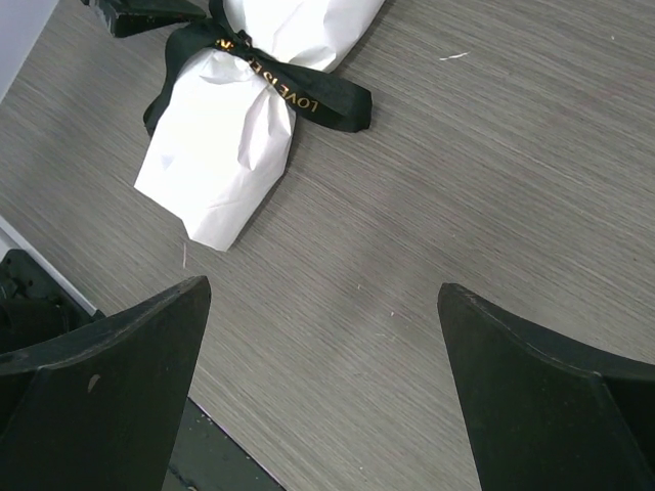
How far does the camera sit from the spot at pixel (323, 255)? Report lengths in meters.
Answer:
0.337 meters.
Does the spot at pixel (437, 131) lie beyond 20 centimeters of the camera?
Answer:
Yes.
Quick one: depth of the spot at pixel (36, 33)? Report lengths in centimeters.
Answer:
46.0 centimeters.
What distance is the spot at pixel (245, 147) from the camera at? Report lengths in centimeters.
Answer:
30.5 centimeters.
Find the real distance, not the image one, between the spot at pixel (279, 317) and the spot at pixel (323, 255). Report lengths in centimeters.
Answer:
6.6 centimeters.
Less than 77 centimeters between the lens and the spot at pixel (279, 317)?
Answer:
Yes.
